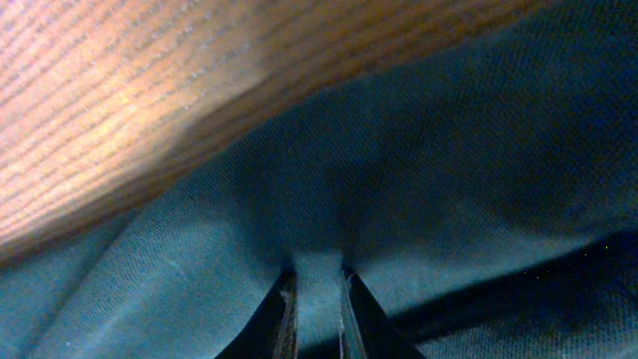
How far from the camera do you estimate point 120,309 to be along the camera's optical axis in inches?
4.95

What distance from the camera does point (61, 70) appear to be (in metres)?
0.104

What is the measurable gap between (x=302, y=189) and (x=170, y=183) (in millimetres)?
53

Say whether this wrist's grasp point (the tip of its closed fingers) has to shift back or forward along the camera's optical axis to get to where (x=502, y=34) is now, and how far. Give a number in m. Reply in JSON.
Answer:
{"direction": "back", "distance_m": 0.018}

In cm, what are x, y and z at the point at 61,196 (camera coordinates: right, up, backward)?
(-10.4, -0.8, -13.1)

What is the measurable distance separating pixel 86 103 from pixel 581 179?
15.0 cm

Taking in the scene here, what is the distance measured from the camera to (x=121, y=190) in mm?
123

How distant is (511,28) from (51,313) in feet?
0.676

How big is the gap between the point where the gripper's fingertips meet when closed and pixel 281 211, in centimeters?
2.7

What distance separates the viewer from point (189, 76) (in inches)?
3.81

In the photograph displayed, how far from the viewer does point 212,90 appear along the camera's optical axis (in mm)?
98

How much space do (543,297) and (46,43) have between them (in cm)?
17.1

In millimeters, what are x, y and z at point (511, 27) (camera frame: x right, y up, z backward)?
(47, 36, -76)

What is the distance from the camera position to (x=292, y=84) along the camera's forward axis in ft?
0.303

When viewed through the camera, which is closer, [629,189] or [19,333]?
[629,189]

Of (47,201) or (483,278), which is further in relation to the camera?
(47,201)

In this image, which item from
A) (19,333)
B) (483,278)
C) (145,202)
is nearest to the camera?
(483,278)

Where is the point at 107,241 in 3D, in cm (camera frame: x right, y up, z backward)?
(-8.6, -2.6, -13.3)

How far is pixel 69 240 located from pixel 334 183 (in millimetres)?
127

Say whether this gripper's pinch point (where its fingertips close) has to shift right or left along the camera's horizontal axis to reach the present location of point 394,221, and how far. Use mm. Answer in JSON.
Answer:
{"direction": "right", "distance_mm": 24}

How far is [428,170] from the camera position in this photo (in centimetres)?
9.0

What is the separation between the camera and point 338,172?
0.095m

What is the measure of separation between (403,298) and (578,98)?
0.074m

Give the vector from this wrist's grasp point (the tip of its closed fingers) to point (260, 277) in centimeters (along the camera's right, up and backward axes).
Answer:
(-1.9, 0.1, -1.6)

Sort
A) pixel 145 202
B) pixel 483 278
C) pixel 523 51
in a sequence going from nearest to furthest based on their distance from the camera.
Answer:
pixel 523 51 < pixel 483 278 < pixel 145 202

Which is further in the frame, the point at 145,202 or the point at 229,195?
the point at 145,202

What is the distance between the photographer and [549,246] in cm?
9.0
